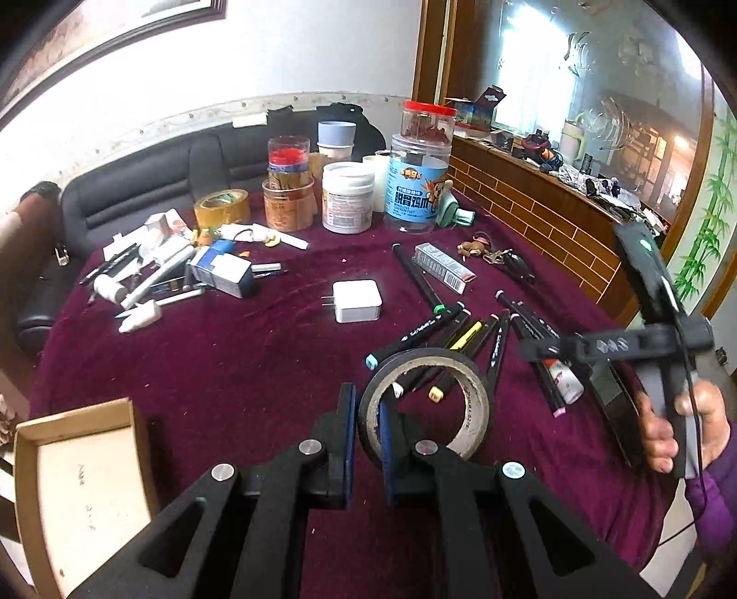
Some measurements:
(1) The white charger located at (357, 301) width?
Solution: approximately 51mm
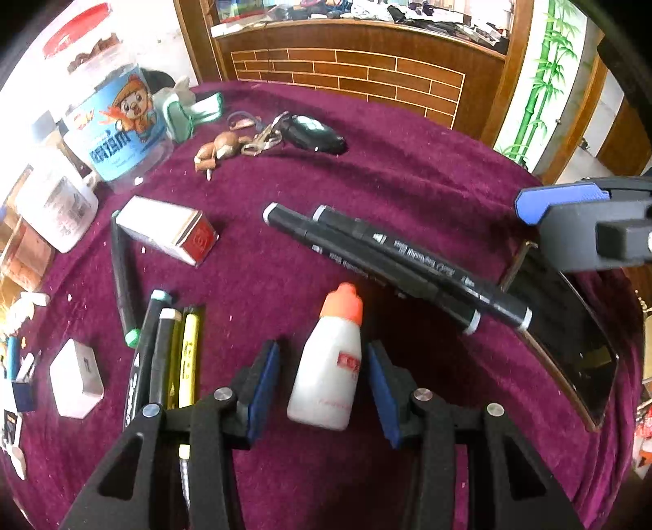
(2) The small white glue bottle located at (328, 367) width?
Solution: approximately 26mm
